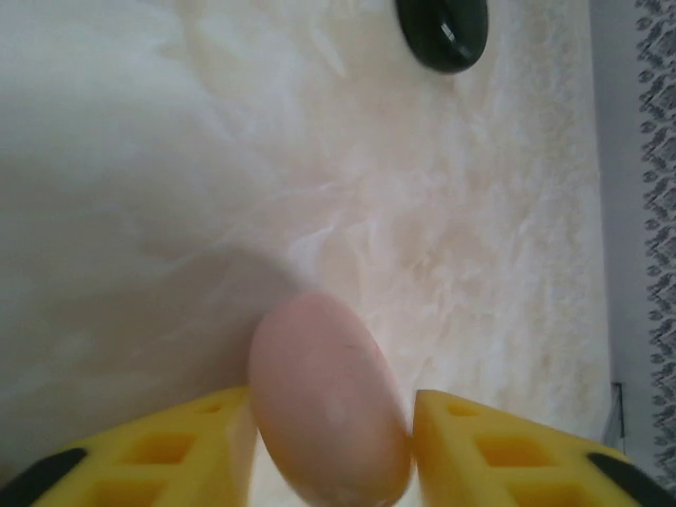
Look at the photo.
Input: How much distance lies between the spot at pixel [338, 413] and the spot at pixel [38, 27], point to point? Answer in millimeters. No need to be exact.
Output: 85 mm.
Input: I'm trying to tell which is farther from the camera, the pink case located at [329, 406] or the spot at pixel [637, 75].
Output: The spot at pixel [637, 75].
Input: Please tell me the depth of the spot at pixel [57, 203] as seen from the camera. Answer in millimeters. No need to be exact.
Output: 74 mm.
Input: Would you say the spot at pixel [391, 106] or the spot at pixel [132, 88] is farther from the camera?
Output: The spot at pixel [391, 106].
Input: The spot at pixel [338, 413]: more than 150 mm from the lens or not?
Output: No.
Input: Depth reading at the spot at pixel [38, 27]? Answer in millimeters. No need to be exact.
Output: 72 mm.
